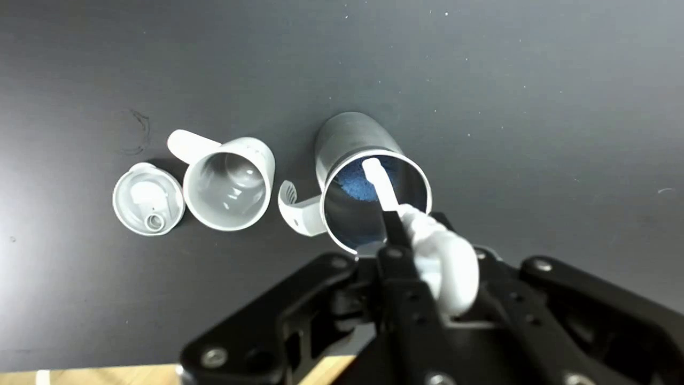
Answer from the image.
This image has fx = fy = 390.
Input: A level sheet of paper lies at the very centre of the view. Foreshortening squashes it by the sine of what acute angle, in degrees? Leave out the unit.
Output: 73
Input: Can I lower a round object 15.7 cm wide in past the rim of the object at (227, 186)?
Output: no
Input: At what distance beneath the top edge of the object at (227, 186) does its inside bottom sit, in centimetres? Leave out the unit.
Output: 12.3
